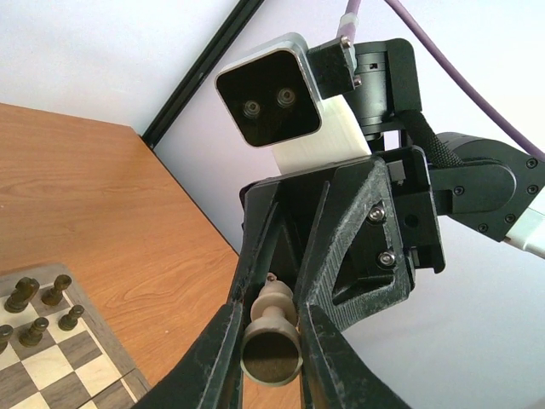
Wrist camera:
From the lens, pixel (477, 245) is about 59 centimetres away.
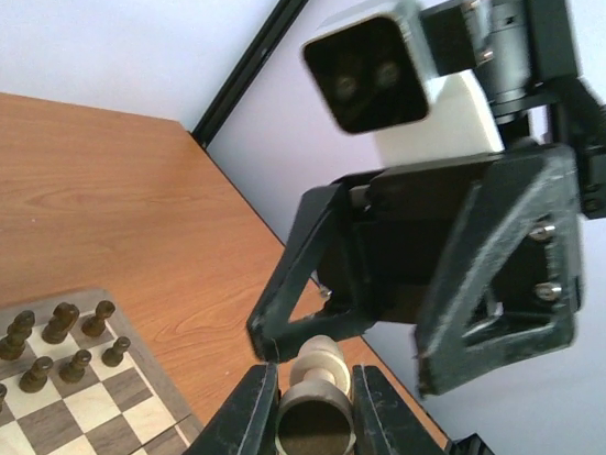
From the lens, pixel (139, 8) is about 58 centimetres away.
